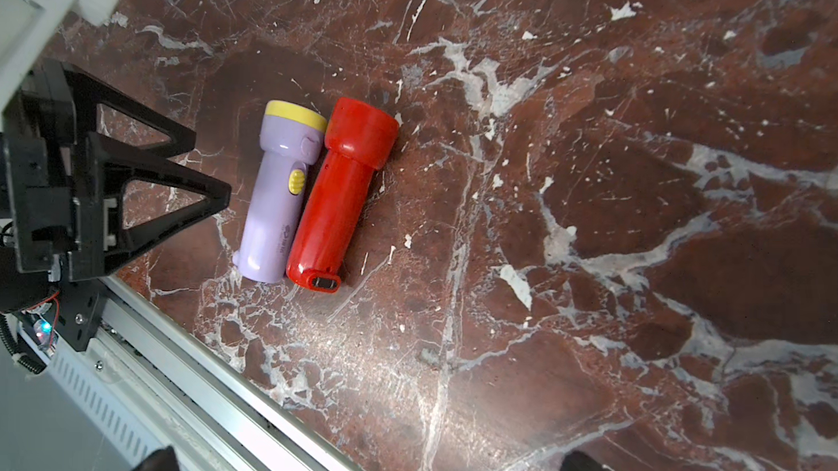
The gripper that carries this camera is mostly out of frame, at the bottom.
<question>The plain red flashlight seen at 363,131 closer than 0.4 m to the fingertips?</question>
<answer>yes</answer>
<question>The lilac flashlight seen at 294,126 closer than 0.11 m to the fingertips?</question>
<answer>no</answer>
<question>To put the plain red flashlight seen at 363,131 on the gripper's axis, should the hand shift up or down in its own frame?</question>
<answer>up</answer>
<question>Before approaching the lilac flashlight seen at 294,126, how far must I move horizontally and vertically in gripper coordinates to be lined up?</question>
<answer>0.050 m left, then 0.037 m up</answer>
